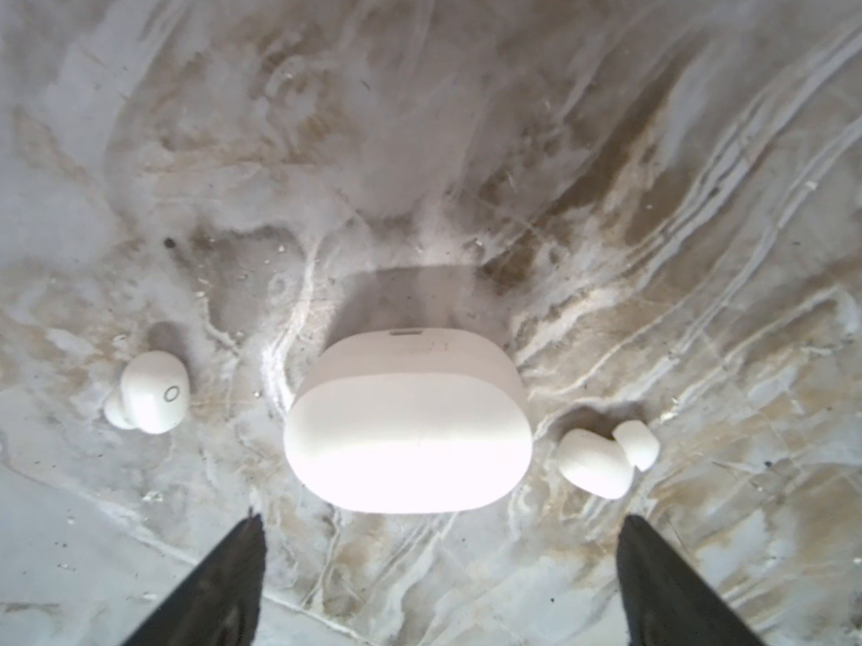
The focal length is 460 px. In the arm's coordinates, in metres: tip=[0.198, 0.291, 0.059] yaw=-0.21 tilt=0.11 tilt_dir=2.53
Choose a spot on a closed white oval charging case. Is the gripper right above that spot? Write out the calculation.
Closed white oval charging case: at (406, 425)
Where the gripper would land: (443, 470)
Error right in the picture ≈ -0.008 m
Error up in the picture ≈ 0.013 m
Picture right, in the arm's axes = (cos(yaw), sin(yaw)) = (cos(-0.21), sin(-0.21)) = (0.978, -0.208)
Picture up, in the arm's axes = (-sin(yaw), cos(yaw)) = (0.208, 0.978)
Move = error right · picture right + error up · picture up = -0.008 · (0.978, -0.208) + 0.013 · (0.208, 0.978) = (-0.005, 0.014) m
New position = tip + move = (0.198, 0.291) + (-0.005, 0.014) = (0.193, 0.305) m
Length of the move = √((-0.005)² + 0.014²) = 0.015 m
Lined up (within 0.02 m)? 0.015 < 0.02, so yes
